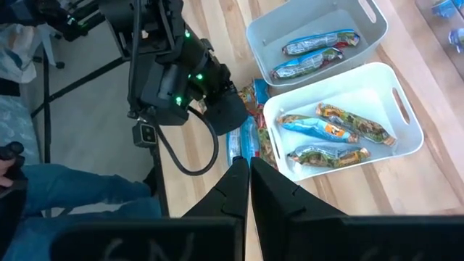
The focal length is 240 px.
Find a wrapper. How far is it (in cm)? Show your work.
Pixel: (342, 38)
Edge pixels: (282, 49), (358, 36)
Apparent size = √((358 - 282)² + (49 - 36)²) = 77 px
Real size ≈ 13.0 cm
Distance = focal length · real size / apparent size = 240 · 13.0 / 77 = 40.5 cm
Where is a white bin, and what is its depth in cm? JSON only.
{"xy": [358, 90], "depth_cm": 40.7}
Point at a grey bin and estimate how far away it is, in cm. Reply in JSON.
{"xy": [301, 18], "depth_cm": 44.7}
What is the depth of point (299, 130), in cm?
41.7
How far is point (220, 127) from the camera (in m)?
0.345
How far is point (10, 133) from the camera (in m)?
1.844
